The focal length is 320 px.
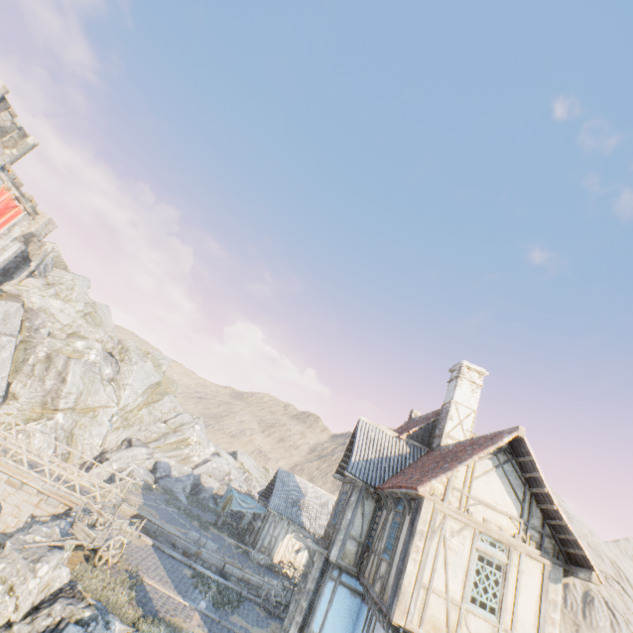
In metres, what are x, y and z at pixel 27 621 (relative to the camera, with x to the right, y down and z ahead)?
(-7.77, 8.22, 8.53)

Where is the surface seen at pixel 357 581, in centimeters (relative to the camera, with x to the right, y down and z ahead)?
(163, 1046, 1246)

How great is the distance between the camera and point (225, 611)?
1398 centimetres

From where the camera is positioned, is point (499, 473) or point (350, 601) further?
point (350, 601)

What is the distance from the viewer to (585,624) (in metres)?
55.1

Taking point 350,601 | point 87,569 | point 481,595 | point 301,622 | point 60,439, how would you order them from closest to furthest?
point 481,595 < point 87,569 < point 350,601 < point 301,622 < point 60,439

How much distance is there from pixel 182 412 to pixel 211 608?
33.8m

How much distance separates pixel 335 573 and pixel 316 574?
0.79 m

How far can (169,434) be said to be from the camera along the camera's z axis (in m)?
38.1

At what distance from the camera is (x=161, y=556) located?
52.7 ft

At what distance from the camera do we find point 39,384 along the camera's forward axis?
31.3m

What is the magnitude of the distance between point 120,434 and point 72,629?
31152 millimetres

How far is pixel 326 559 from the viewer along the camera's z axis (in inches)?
533

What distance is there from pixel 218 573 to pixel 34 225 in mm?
29652

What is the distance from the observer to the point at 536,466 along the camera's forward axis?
940cm

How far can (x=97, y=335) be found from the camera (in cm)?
3810

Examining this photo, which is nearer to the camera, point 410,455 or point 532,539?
point 532,539

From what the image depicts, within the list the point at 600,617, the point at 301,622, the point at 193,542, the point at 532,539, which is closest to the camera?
the point at 532,539

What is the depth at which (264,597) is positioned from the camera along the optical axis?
55.3 feet

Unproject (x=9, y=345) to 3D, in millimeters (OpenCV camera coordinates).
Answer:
(-28303, 2758, 29293)

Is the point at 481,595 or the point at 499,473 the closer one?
the point at 481,595

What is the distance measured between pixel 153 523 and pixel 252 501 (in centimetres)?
862

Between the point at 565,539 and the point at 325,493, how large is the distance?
23251 millimetres
